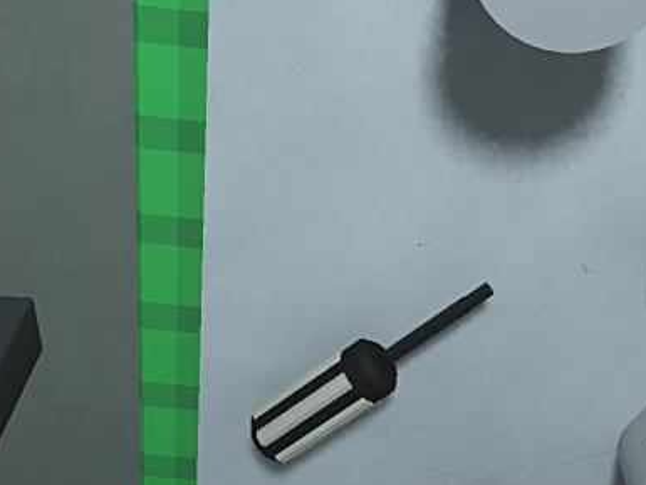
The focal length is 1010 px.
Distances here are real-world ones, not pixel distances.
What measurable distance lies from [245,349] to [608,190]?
0.464 ft

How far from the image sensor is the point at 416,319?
1.180ft

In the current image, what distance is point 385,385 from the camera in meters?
0.350

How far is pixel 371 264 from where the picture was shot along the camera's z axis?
0.348m

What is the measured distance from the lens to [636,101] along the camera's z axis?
0.310 meters

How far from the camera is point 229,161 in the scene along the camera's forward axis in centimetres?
33.1

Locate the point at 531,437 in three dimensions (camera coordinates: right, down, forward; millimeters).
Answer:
(80, 75, 386)

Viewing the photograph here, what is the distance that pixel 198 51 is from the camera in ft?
1.028

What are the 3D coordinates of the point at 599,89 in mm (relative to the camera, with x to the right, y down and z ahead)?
(86, -48, 309)

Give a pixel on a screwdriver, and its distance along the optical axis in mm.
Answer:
[343,388], 349 mm

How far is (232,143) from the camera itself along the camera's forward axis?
327 millimetres

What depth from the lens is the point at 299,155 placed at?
328mm
